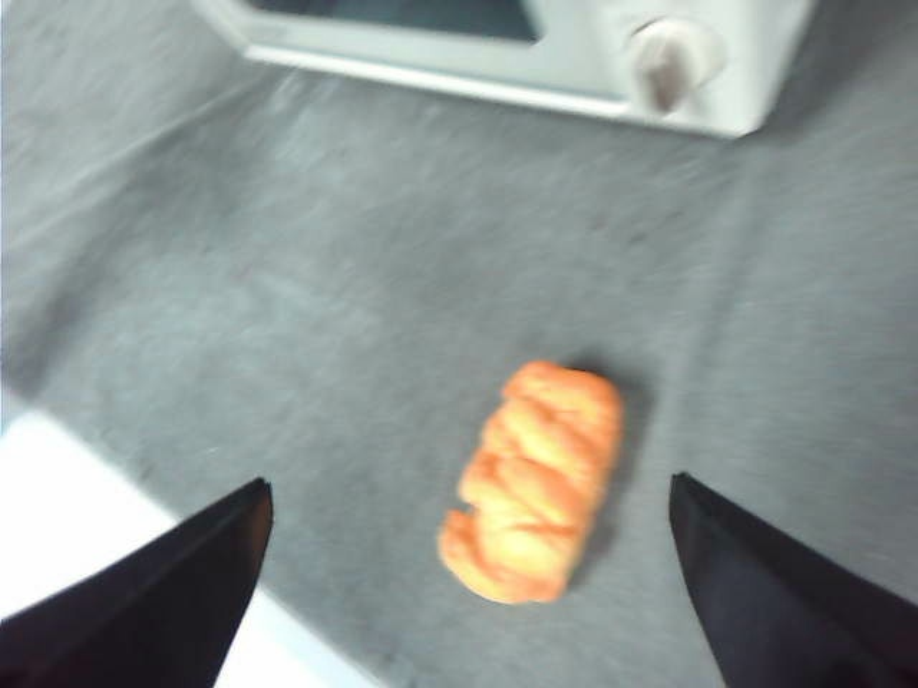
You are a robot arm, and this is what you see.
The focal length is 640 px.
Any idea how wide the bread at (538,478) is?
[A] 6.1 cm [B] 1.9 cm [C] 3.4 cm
[A]
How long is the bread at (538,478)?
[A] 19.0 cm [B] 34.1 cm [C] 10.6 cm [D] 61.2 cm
[C]
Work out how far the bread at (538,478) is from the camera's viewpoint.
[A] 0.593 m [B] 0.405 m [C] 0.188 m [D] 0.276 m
[D]
